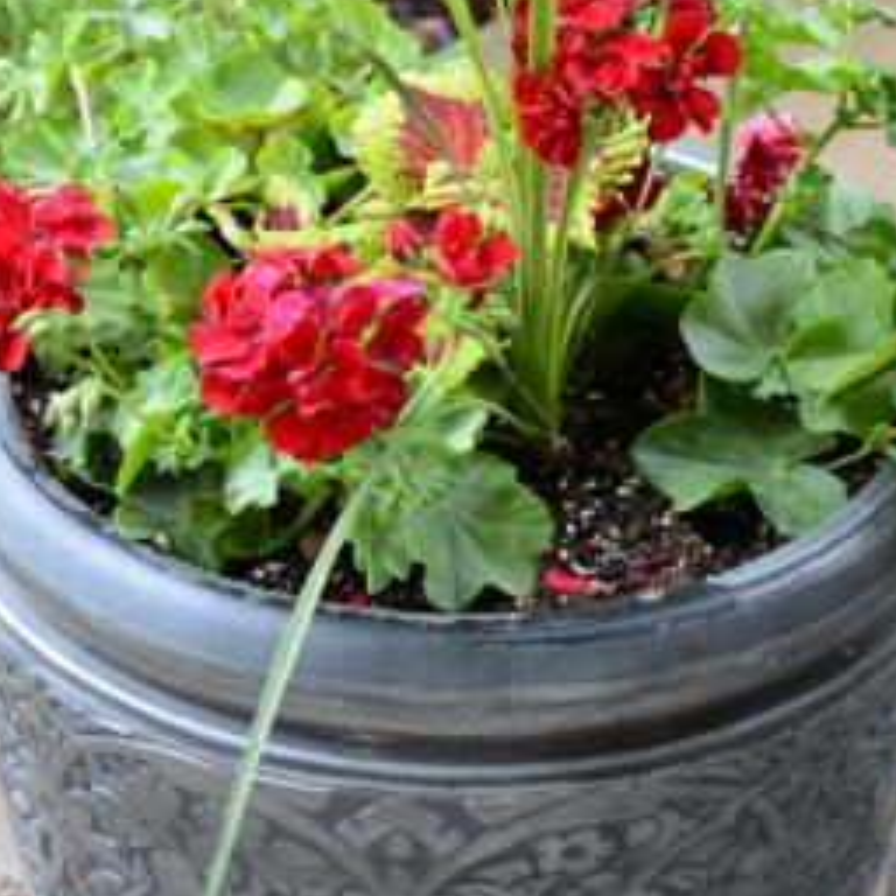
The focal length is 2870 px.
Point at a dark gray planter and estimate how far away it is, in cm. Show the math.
Pixel: (435, 824)
Edge pixels: (8, 810), (890, 838)
Apparent size = √((890 - 8)² + (838 - 810)²) = 882 px
Real size ≈ 38.6 cm
Distance = focal length · real size / apparent size = 2870 · 38.6 / 882 = 125.6 cm
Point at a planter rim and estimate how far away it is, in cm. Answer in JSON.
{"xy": [425, 649], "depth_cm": 119.8}
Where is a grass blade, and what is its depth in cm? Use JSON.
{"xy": [278, 694], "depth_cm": 109.3}
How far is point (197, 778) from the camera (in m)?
1.230
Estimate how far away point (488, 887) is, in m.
1.218
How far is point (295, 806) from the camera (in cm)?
120.8
